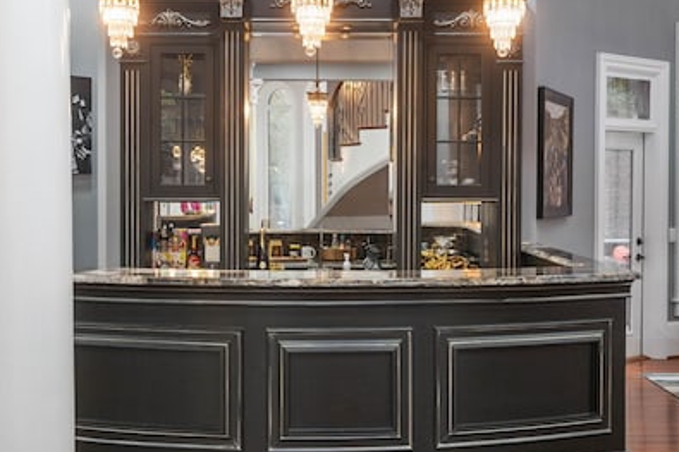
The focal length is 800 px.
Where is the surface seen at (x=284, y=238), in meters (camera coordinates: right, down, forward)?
(-0.37, 0.08, 5.34)

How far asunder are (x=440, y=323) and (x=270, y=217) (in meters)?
2.37

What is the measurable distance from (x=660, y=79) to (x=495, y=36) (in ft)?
10.9

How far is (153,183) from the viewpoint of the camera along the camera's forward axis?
5.26 m

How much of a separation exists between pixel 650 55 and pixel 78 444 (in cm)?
566

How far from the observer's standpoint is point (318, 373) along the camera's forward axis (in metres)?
3.11

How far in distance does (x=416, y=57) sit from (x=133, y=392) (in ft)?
9.88

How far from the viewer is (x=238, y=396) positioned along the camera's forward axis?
10.2ft

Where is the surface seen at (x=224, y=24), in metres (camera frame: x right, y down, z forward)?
(-0.75, -1.30, 5.18)

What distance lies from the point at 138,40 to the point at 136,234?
1.27 metres

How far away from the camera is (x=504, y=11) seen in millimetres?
4162

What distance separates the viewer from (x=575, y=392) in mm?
3317

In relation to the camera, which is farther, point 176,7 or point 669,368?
point 669,368

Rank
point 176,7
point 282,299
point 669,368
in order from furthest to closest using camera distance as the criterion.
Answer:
point 669,368 > point 176,7 > point 282,299

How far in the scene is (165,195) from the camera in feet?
17.3

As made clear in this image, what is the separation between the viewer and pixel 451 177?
5313 mm

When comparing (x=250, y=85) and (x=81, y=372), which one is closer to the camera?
(x=81, y=372)

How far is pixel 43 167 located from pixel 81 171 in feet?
14.5

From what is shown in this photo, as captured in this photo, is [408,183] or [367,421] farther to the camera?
[408,183]

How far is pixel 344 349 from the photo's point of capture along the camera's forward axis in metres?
3.10

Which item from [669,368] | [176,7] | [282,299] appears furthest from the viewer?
[669,368]

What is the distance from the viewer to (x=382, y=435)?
3144 mm

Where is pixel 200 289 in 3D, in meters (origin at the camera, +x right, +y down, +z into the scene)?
(-0.53, 0.24, 3.07)
